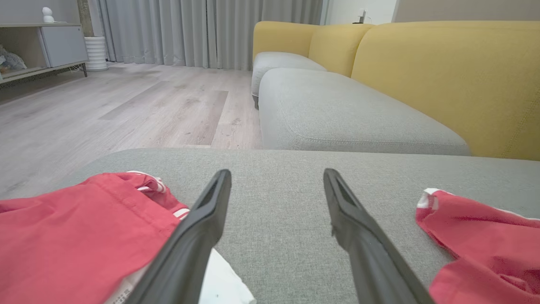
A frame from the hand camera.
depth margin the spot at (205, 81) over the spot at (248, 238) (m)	2.38
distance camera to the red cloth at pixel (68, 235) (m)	0.18
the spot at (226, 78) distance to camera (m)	2.83
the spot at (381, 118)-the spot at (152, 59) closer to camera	spot at (381, 118)
